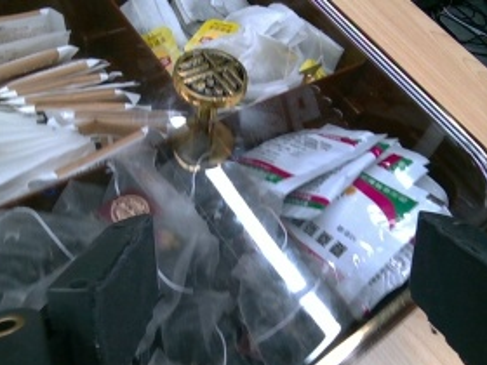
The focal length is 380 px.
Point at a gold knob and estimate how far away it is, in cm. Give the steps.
Location: (209, 73)
Edges: (209, 49), (209, 164)
Apparent size = 164 - 49 = 115 px
Real size: about 5.2 cm
Distance = focal length * real size / apparent size = 380 * 5.2 / 115 = 17.2 cm
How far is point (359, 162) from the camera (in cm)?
20.1
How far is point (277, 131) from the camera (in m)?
0.240
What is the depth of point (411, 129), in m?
0.238
